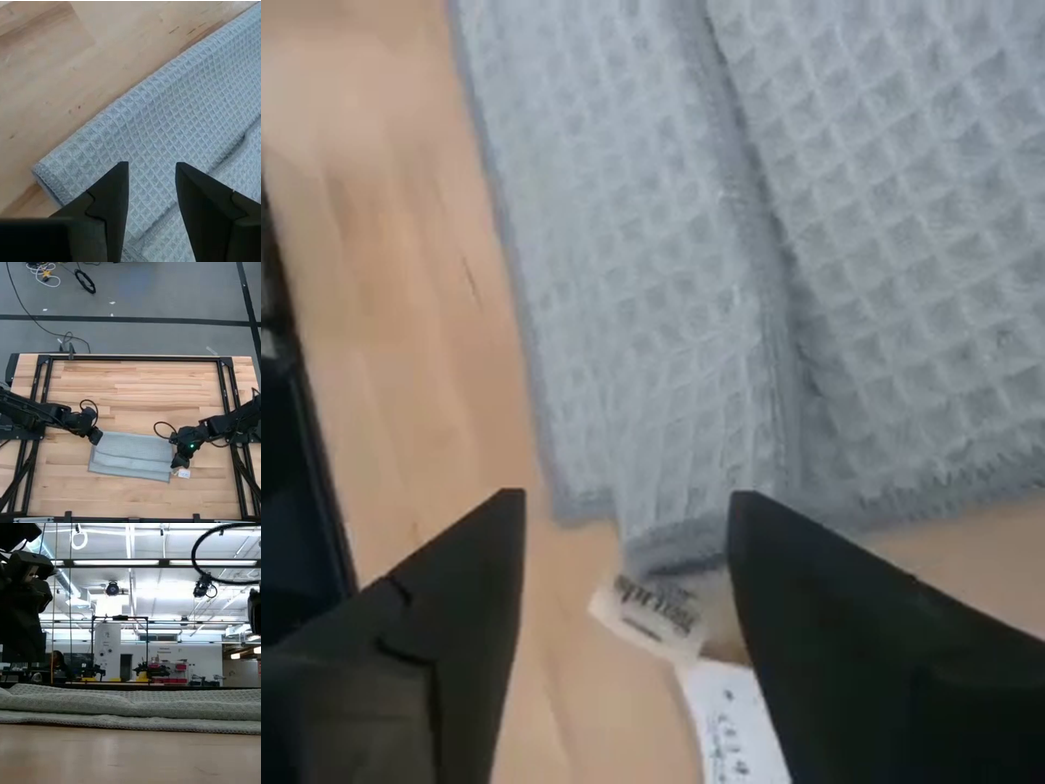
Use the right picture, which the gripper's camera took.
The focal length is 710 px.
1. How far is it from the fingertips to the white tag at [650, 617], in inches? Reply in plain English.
The distance from the fingertips to the white tag at [650, 617] is 2.6 in.
